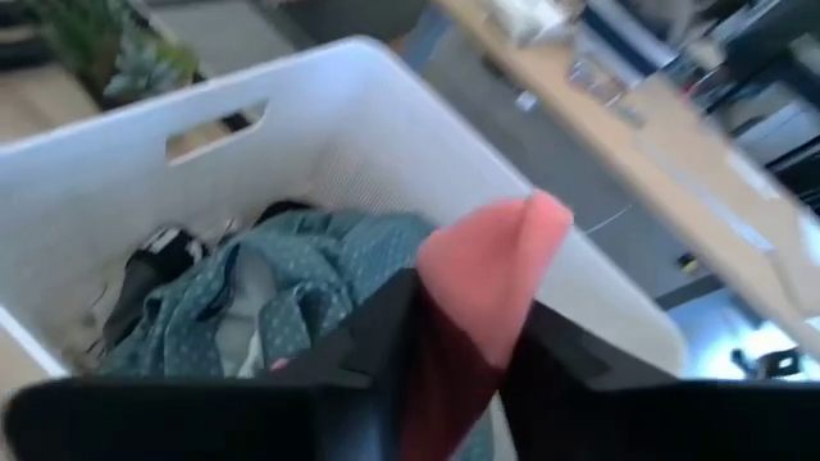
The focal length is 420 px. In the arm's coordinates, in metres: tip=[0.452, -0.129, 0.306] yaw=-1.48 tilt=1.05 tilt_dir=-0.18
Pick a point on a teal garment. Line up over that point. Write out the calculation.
Teal garment: at (335, 254)
Going straight down, the gripper lands at: (449, 301)
Gap right in the picture: about 0.003 m
Gap up in the picture: about 0.100 m
Picture right, in the arm's axes = (cos(yaw), sin(yaw)) = (cos(-1.48), sin(-1.48)) = (0.091, -0.996)
Picture up, in the arm's axes = (-sin(yaw), cos(yaw)) = (0.996, 0.091)
Move = gap right * picture right + gap up * picture up = 0.003 * (0.091, -0.996) + 0.100 * (0.996, 0.091) = (0.100, 0.006) m
Goal = tip + move = (0.452, -0.129) + (0.100, 0.006) = (0.552, -0.123) m
Distance to move = sqrt(0.100^2 + 0.006^2) = 0.100 m
Lined up before the move (within 0.02 m)? 0.100 >= 0.02, so no
